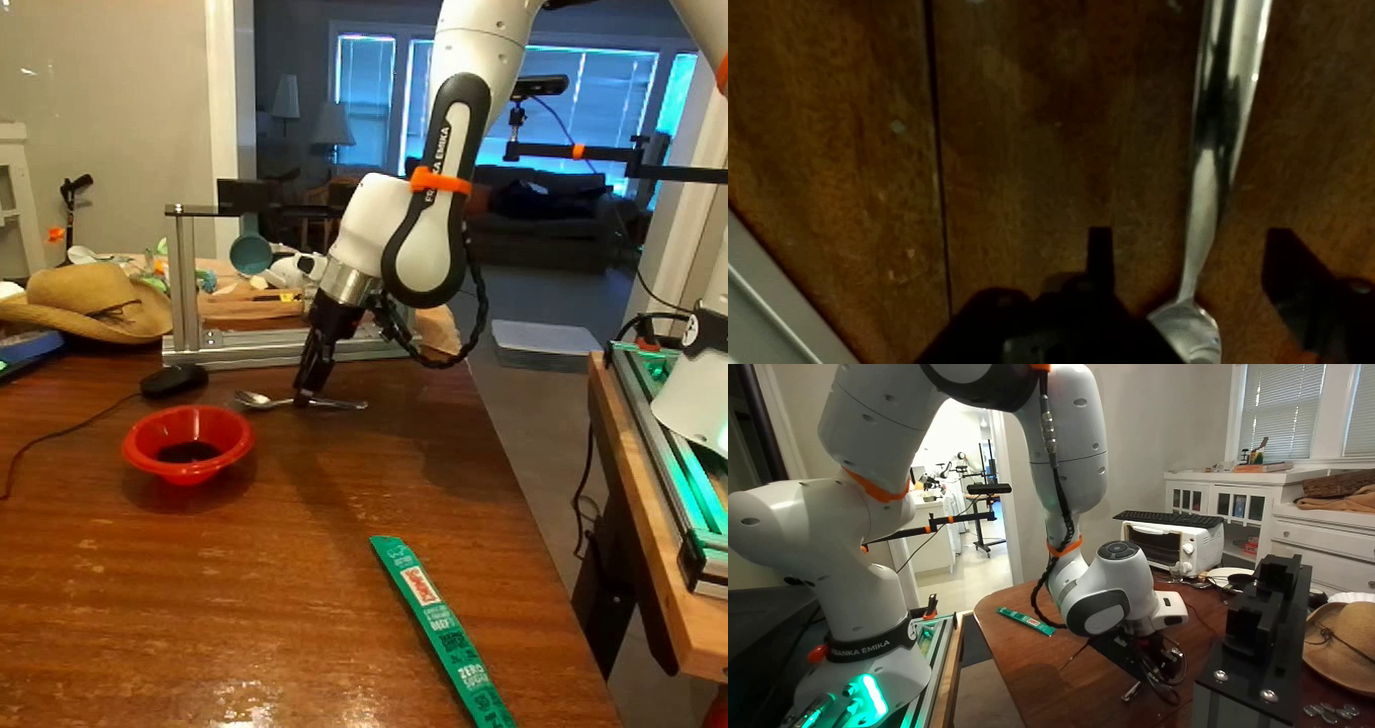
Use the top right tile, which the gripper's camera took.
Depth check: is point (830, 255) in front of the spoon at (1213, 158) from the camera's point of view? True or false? false
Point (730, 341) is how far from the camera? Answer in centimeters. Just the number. 17.0
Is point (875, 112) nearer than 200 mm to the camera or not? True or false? true
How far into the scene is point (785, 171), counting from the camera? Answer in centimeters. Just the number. 17.2
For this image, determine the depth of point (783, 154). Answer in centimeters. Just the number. 16.7
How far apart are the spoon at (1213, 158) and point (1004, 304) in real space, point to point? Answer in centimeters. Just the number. 7.6
